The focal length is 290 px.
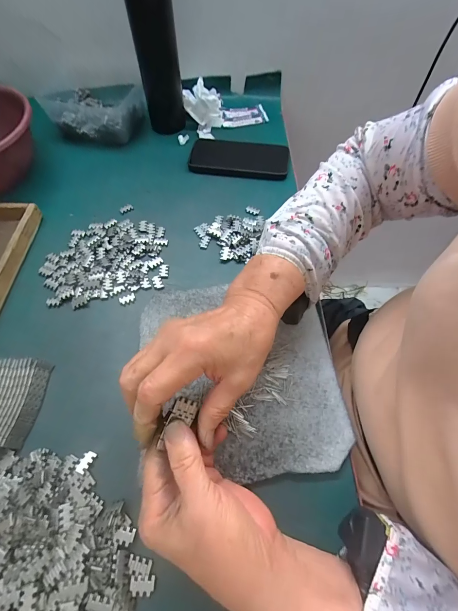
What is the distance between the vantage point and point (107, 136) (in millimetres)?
514

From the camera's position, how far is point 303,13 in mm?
321

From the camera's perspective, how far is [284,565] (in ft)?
0.61

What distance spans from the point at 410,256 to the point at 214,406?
1.08 metres

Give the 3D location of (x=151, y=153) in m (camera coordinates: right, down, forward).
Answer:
(-0.136, -0.267, 0.510)

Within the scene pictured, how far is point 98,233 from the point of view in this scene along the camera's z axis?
41.7cm

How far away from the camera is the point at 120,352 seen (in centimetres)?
32.9

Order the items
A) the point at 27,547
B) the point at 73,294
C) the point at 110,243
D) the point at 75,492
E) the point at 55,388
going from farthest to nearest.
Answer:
1. the point at 110,243
2. the point at 73,294
3. the point at 55,388
4. the point at 75,492
5. the point at 27,547

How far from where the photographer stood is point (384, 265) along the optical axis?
1.07 meters

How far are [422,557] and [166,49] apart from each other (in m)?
0.66

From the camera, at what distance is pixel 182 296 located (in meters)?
0.36

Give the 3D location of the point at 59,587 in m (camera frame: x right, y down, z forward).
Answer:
(-0.128, 0.213, 0.219)

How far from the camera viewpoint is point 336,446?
275 millimetres

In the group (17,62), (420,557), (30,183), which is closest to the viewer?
(420,557)

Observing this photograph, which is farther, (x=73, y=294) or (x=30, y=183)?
(x=30, y=183)

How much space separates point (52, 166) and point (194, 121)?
10.52 inches

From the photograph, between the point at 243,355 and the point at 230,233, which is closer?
the point at 243,355

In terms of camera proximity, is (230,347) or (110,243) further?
(110,243)

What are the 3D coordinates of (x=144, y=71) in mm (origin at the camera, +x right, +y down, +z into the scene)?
(-141, -388, 483)

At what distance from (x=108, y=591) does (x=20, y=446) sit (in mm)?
151

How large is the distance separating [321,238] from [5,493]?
1.159 ft

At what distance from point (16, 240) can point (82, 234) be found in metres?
0.08

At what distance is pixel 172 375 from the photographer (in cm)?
19.5
